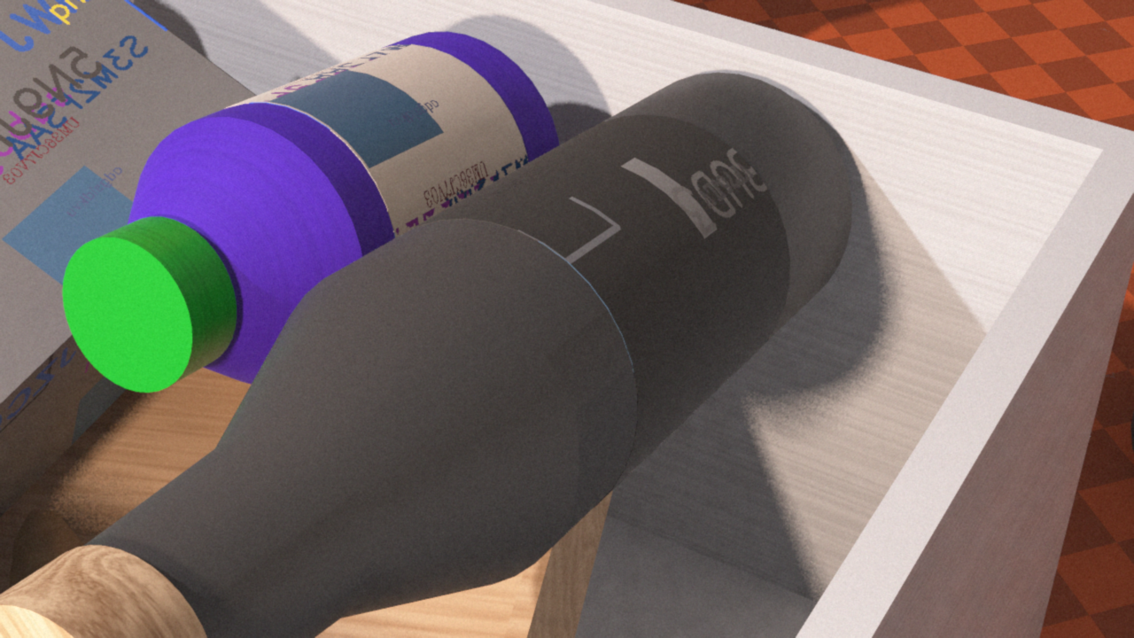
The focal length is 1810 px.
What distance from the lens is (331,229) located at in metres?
0.341

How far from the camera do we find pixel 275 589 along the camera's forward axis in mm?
248

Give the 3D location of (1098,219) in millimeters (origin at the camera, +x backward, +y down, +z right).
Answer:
(-357, -20, 105)

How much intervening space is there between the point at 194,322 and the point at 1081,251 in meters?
0.168

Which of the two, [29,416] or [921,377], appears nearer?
[29,416]

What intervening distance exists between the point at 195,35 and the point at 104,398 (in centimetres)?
11.4

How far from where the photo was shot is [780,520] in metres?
0.490

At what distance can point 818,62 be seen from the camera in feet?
1.320

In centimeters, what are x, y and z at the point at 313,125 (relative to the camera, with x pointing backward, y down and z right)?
(-35.2, -3.8, -4.9)

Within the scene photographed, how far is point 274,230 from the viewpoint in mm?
337

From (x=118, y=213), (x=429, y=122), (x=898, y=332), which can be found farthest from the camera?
(x=898, y=332)

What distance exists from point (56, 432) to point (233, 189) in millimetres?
117

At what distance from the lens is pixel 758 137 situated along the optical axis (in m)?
0.381

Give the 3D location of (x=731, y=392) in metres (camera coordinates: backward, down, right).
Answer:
(-0.472, 0.019, 0.043)

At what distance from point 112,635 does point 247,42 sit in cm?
29.3

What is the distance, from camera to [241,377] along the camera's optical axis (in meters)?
0.359

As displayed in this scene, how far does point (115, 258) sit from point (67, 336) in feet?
0.217

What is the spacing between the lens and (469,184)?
378 millimetres

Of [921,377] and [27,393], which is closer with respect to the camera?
[27,393]

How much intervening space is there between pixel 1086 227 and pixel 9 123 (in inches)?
9.22

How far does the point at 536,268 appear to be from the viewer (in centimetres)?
30.3

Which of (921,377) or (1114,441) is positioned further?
(1114,441)

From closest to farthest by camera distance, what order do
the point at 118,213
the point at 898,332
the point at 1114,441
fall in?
the point at 118,213
the point at 898,332
the point at 1114,441
